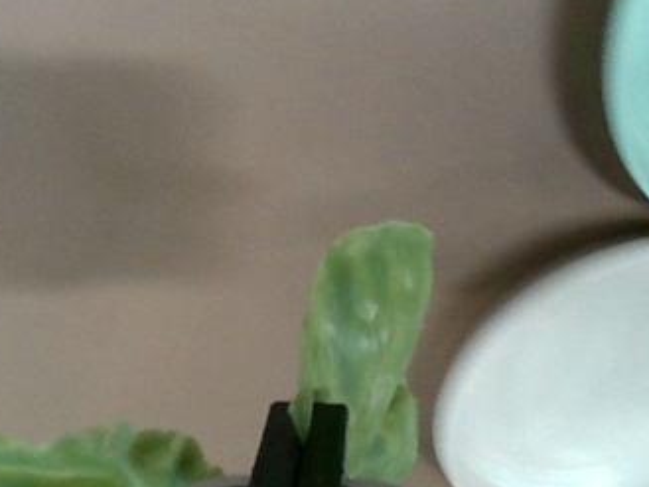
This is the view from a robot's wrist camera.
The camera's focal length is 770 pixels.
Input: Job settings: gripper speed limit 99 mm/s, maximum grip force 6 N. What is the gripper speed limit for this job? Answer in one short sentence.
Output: The gripper speed limit is 99 mm/s.
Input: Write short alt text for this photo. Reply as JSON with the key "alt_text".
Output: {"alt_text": "A black gripper holds a green leafy piece above a plain surface, with a white round dish and part of a mint-green one at the right."}
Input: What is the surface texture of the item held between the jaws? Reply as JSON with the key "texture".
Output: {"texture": "bumpy and wrinkled, with some shiny spots"}
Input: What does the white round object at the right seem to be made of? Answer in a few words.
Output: Ceramic or smooth plastic
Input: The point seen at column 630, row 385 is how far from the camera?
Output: About 38.8 centimetres.
